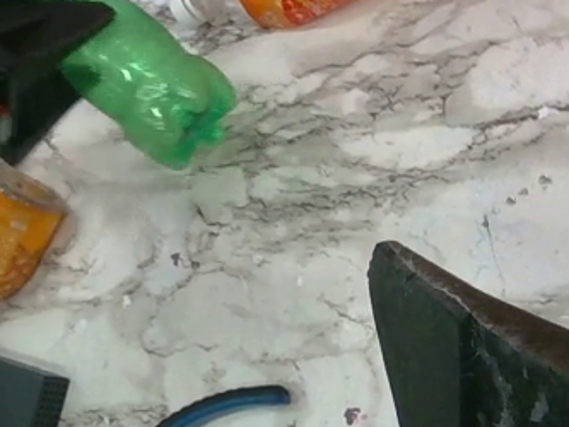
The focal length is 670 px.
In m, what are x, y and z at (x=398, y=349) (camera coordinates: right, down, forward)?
(0.021, 0.025, 0.131)

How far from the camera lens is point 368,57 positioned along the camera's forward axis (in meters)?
0.421

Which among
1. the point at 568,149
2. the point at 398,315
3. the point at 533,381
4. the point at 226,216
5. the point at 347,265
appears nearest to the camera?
the point at 533,381

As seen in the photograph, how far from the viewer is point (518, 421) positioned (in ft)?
0.273

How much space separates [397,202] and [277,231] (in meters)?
0.074

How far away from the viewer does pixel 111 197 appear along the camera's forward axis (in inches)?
18.95

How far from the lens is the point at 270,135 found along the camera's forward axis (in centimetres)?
43.6

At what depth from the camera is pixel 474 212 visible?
0.364m

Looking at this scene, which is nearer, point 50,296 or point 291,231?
point 291,231

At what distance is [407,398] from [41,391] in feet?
1.177

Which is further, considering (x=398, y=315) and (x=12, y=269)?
(x=12, y=269)

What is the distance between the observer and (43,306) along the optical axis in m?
0.479

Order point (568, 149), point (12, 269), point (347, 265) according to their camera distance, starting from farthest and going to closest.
point (12, 269), point (347, 265), point (568, 149)

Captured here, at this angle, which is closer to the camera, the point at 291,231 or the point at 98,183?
the point at 291,231

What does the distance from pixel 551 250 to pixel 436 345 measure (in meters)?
0.254

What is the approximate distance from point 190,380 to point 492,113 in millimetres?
232

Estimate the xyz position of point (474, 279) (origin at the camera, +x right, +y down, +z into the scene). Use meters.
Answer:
(0.094, 0.033, 0.353)

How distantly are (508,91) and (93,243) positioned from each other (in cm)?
29.2

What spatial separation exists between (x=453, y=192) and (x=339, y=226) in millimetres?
66

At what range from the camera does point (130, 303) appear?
44.5cm

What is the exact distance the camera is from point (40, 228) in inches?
18.42

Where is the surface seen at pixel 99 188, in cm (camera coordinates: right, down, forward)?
(-13.8, -1.8, 48.9)

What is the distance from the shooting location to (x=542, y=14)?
0.379 m
